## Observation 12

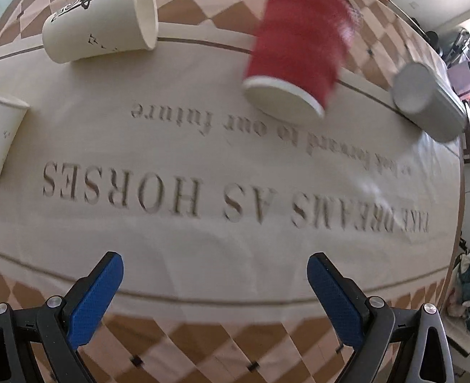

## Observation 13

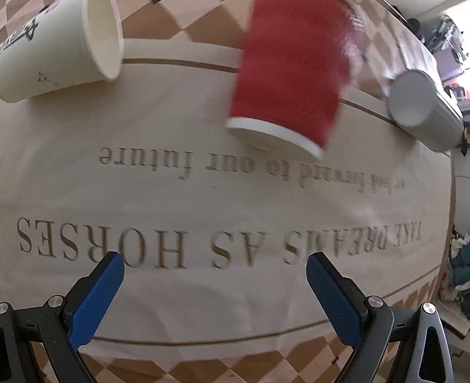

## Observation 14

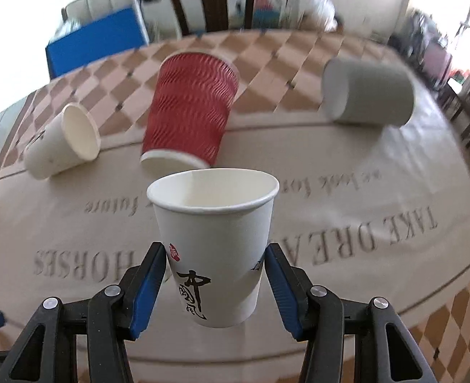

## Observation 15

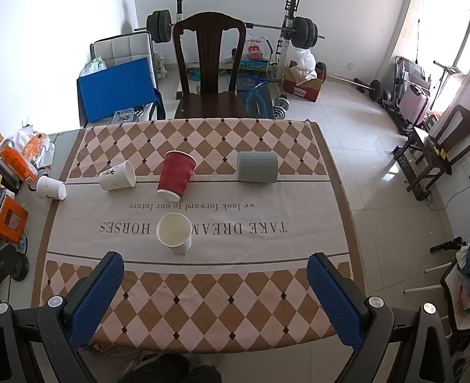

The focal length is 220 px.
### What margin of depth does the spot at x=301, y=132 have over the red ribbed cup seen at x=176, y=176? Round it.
Roughly 0.22 m.

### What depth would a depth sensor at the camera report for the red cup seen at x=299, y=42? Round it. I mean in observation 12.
Maybe 0.12 m.

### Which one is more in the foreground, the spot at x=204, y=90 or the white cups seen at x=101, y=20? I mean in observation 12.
The nearer one is the white cups seen at x=101, y=20.

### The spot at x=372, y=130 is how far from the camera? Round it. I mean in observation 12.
I'd say 0.21 m.

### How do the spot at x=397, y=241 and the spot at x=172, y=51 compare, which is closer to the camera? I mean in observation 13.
The spot at x=172, y=51, I think.

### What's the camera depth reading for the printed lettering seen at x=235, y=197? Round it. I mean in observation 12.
The printed lettering seen at x=235, y=197 sits about 0.18 m away.

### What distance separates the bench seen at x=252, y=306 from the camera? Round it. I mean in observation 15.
0.46 m or so.

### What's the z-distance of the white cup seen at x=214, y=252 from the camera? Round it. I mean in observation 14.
It's roughly 0.09 m from the lens.

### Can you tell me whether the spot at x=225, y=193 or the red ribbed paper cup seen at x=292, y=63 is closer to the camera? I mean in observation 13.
It's the red ribbed paper cup seen at x=292, y=63.

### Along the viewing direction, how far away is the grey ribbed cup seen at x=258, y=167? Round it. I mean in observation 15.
Close to 0.57 m.

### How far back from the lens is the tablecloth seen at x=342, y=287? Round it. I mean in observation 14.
The tablecloth seen at x=342, y=287 sits about 0.17 m away.

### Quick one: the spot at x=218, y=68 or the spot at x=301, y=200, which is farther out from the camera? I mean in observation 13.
The spot at x=301, y=200.

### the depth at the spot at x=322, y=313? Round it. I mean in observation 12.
The depth is 0.20 m.

